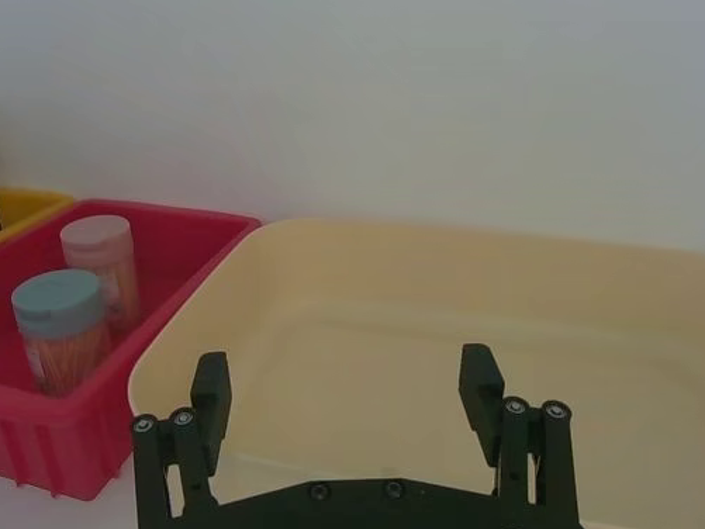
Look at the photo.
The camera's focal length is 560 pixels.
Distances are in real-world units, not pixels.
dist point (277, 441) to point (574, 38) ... 31.5 centimetres
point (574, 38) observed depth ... 35.5 centimetres
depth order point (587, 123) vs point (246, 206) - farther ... Point (246, 206)
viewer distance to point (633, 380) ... 38.4 centimetres
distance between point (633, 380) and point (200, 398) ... 32.8 centimetres
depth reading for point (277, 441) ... 33.6 centimetres
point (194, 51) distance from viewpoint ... 41.4 centimetres
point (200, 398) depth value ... 15.4 centimetres
